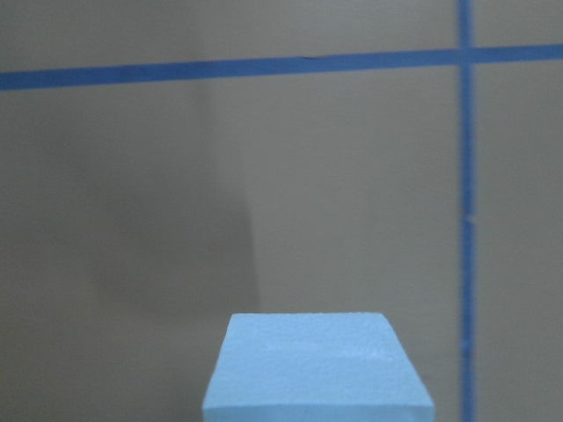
> Point to the blue block. Don't guess: give "N/A" if it isn't shown.
[317, 369]
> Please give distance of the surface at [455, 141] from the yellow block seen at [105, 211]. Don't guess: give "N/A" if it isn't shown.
N/A
